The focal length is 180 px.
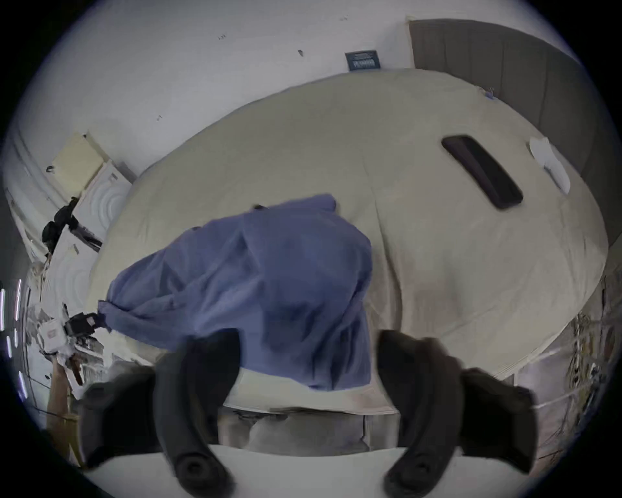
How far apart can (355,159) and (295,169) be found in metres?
0.097

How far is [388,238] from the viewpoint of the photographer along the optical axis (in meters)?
0.181

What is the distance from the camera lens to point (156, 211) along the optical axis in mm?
406

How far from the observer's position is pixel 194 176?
16.26 inches

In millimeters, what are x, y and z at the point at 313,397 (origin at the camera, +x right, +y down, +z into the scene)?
(2, 143, 141)

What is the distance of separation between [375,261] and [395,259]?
2.0 centimetres

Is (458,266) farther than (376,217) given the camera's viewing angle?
No

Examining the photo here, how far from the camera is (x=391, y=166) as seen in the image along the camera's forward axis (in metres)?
0.224

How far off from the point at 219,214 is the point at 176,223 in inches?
5.48

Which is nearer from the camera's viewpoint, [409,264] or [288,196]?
[409,264]

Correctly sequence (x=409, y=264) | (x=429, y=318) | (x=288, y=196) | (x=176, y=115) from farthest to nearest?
(x=176, y=115), (x=288, y=196), (x=409, y=264), (x=429, y=318)

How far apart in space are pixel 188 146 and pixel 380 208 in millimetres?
1019

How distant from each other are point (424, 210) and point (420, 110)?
0.951ft

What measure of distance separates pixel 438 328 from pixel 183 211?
1.540ft

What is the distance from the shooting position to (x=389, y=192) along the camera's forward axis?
0.675ft

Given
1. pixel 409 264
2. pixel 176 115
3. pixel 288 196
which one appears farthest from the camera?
pixel 176 115

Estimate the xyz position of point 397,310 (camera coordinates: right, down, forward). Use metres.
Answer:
(0.077, 0.055, 0.147)

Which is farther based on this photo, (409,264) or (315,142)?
(315,142)

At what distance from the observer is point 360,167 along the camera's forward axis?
239mm

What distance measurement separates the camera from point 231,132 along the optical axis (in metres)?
0.514

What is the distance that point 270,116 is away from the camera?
47.1 centimetres

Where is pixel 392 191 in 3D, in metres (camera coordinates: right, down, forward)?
(0.100, -0.071, 0.205)

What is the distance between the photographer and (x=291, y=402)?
0.145m
